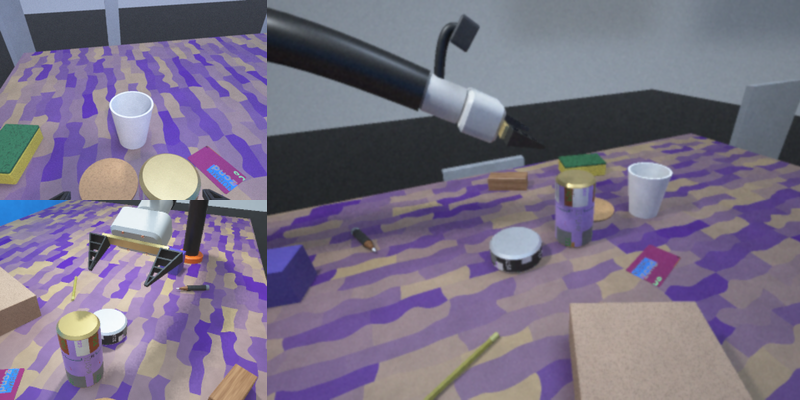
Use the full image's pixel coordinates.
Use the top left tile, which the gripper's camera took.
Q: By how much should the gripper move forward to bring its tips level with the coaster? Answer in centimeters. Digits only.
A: 19.6
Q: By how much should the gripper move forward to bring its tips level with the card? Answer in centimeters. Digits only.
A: 21.4
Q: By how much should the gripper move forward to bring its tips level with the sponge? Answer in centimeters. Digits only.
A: 21.9
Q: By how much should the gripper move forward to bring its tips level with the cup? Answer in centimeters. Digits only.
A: 21.8
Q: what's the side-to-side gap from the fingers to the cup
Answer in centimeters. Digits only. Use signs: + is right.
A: -0.5
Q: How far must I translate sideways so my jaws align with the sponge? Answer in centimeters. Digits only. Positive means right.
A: -20.7
